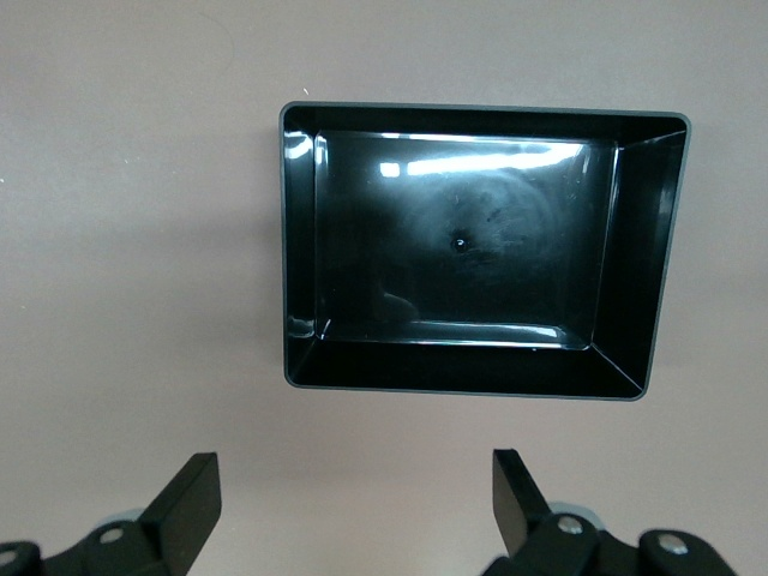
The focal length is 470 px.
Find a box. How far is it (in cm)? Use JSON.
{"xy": [636, 239], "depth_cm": 42.9}
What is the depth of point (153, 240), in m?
0.494
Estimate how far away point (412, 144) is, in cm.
46.3
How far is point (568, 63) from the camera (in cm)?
44.1
